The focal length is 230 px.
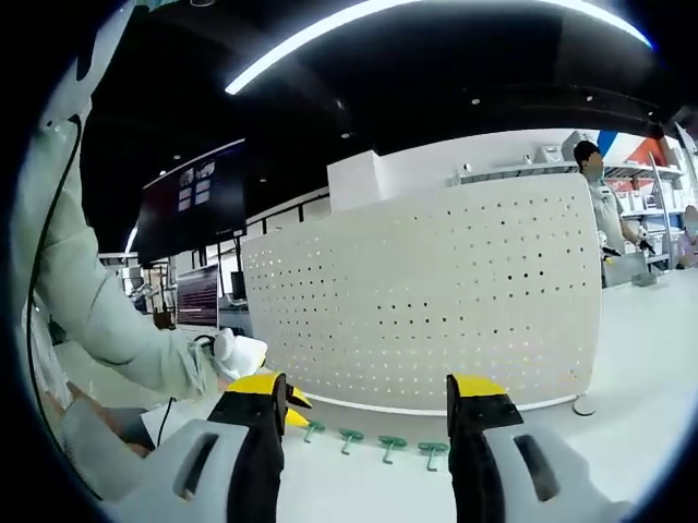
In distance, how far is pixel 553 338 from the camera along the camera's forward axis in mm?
244

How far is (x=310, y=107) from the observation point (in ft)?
6.700

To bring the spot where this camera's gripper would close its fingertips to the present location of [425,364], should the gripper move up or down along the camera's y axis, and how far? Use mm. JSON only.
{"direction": "down", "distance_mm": 98}

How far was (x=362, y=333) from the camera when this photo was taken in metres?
0.381

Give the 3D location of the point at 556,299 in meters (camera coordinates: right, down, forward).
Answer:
(0.283, 0.045, 0.243)

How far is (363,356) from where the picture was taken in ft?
1.254

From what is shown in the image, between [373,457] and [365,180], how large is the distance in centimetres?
293.2

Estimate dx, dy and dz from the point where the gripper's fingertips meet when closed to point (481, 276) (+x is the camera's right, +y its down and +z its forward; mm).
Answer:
(158, -44, 167)

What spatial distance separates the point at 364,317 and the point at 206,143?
3.000 m

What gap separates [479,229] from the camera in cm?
29.2

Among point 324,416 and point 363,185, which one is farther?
point 363,185

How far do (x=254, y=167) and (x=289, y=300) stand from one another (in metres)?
3.259

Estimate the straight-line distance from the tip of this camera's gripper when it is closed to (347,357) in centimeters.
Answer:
29.3

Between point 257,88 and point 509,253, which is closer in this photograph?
point 509,253

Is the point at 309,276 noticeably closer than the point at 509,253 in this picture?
No

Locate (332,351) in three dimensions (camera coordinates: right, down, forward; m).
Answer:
(-0.054, 0.156, 0.411)

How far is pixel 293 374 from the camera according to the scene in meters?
0.463

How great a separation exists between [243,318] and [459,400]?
100.77 inches

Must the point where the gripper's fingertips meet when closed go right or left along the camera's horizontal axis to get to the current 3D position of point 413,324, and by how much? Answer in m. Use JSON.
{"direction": "right", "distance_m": 0.070}

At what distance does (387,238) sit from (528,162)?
234.5 centimetres

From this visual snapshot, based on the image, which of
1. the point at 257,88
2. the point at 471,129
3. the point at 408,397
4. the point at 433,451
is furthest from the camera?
the point at 471,129

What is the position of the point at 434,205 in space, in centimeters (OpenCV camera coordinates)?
(10.8, -9.2, 31.7)

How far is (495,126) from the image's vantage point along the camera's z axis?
6.955ft

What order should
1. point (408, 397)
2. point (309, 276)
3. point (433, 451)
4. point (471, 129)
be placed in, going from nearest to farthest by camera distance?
point (433, 451) → point (408, 397) → point (309, 276) → point (471, 129)

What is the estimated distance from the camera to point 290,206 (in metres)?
4.180

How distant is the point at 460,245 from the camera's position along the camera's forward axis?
1.001ft

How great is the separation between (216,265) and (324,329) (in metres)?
0.544
